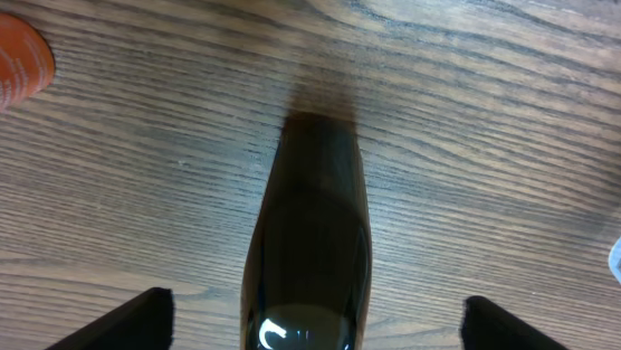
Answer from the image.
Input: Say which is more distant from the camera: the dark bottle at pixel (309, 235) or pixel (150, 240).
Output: I think pixel (150, 240).
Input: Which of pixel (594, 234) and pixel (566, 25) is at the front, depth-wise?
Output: Pixel (566, 25) is in front.
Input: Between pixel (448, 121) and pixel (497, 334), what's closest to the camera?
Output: pixel (497, 334)
